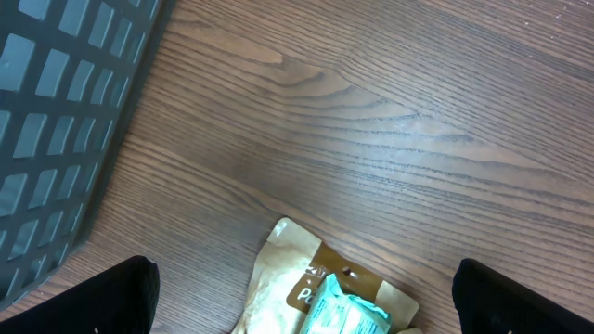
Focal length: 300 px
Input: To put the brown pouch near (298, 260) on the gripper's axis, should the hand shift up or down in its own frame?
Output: Down.
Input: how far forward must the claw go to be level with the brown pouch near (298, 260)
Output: About 13.1 cm.
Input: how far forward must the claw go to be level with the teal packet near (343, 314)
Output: About 9.9 cm.
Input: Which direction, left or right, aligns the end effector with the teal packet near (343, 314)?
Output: Right.
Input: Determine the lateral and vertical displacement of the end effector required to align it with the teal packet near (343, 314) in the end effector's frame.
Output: Right: 3.7 cm; down: 14.6 cm.
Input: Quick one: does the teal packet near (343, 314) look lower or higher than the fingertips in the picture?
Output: Lower.
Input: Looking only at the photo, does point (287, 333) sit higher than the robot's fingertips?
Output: No.
